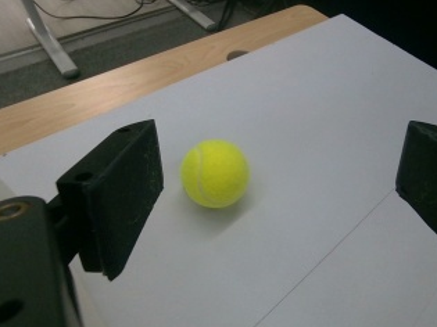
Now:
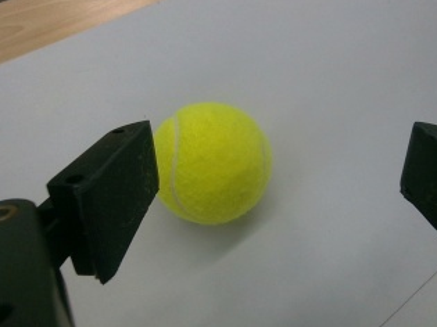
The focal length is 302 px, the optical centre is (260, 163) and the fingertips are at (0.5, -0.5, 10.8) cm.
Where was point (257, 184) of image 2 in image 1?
[243, 180]
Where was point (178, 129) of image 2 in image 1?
[200, 151]
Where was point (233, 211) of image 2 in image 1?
[232, 194]
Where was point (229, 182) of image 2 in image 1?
[229, 177]
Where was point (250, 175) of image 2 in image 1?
[239, 174]
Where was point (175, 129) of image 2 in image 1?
[198, 151]
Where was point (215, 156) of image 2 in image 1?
[221, 163]
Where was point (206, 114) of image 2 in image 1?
[214, 143]
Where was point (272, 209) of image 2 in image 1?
[252, 203]
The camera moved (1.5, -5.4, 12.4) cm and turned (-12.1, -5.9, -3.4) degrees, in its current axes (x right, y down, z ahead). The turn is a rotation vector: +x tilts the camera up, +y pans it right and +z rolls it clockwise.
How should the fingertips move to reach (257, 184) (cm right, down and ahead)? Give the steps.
In image 1: (243, 180)
Lens distortion: small
Without the rotation = (243, 180) rotated by (12.1, 5.9, 3.4) degrees = (275, 116)
Disparity in y = 116 - 184 = -68 px
Pixels from centre = 116 - 163 = -47 px
Depth = (focal length * move down - pixels from centre * move ahead) / disparity = (302 * (-5.4) - (-47) * 12.4) / (-68) = (-1630.8 - (-582.8)) / (-68) = -1048 / (-68) = 15.4 cm
Right of the camera = (x - centre x) * depth / focal length = (257 - 260) * 15.4 / 302 = -0.2 cm
Down from the camera = (y - centre y) * depth / focal length = (184 - 163) * 15.4 / 302 = 1.1 cm
From the fingertips = (right, down, depth) - fingertips = (-0.2, 1.1, 15.4) - (0.5, -0.5, 10.8) = (-0.7, 1.6, 4.6) cm
Between the fingers? no
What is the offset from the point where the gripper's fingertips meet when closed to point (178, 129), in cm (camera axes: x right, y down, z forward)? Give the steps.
In image 1: (200, 151)
Lens distortion: small
Without the rotation = (200, 151) rotated by (12.1, 5.9, 3.4) degrees = (233, 84)
Disparity in x = 233 - 178 = 55 px
Pixels from centre = 233 - 260 = -27 px
Depth = (focal length * move right - pixels from centre * move ahead) / disparity = (302 * 1.5 - (-27) * 12.4) / 55 = (453 - (-334.8)) / 55 = 787.8 / 55 = 14.3 cm
Right of the camera = (x - centre x) * depth / focal length = (178 - 260) * 14.3 / 302 = -3.9 cm
Down from the camera = (y - centre y) * depth / focal length = (129 - 163) * 14.3 / 302 = -1.6 cm
From the fingertips = (right, down, depth) - fingertips = (-3.9, -1.6, 14.3) - (0.5, -0.5, 10.8) = (-4.4, -1.1, 3.5) cm
Between the fingers? no
